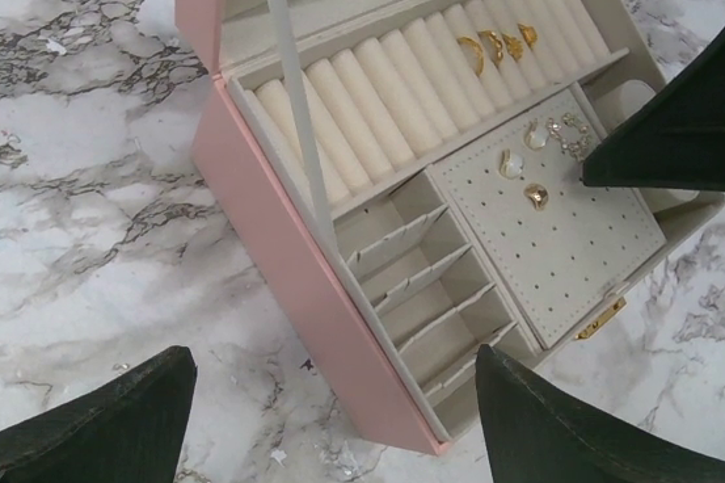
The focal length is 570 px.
Query: side-to-side offset of the pink rectangular jewellery box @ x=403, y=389 from fingertips
(Unit: cm)
Result: right: 2.4 cm
Query: Along the approach direction, how far must the gripper still advance to reach the pink rectangular jewellery box? (Unit: cm)
Result: 3.1 cm
